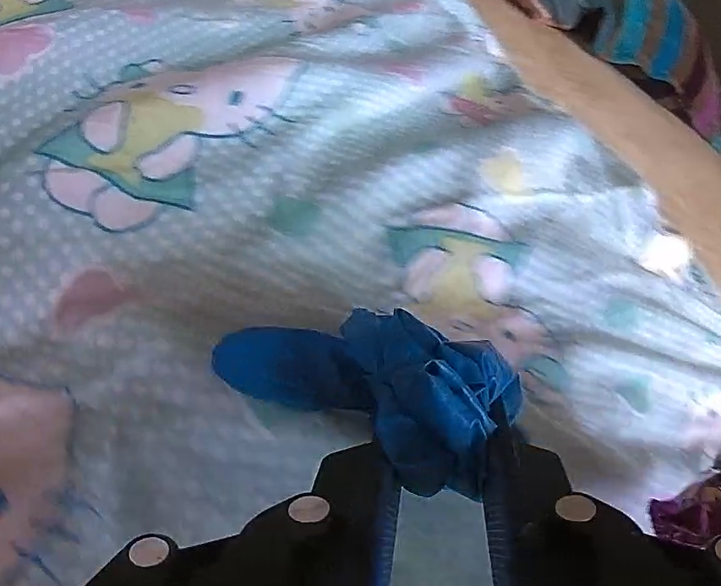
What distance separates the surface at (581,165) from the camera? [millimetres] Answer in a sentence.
The surface at (581,165) sits 316 millimetres from the camera.
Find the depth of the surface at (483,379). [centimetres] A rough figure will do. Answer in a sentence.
In camera coordinates, the surface at (483,379) has a depth of 11 centimetres.
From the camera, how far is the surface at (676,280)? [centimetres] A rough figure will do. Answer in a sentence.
Seen from the camera, the surface at (676,280) lies at a depth of 32 centimetres.
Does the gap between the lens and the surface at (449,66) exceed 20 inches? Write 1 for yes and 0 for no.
0
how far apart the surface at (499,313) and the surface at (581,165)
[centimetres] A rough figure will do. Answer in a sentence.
From the surface at (499,313) to the surface at (581,165) it is 15 centimetres.
